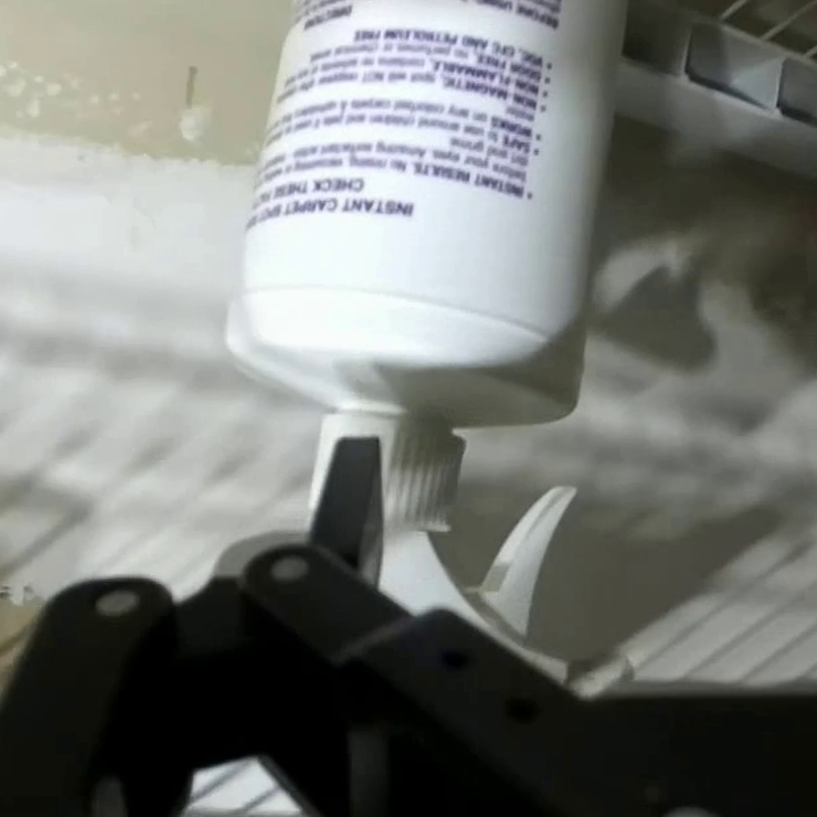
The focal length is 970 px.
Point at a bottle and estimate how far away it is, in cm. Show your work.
Location: (431, 131)
Edges: (258, 162), (595, 206)
Apparent span = sqrt((595 - 258)**2 + (206 - 162)**2) = 340 px
True span ~ 7.2 cm
Distance = focal length * true span / apparent span = 970 * 7.2 / 340 = 20.5 cm
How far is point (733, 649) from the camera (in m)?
0.48
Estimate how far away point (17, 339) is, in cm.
40.7
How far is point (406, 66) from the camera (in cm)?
19.3
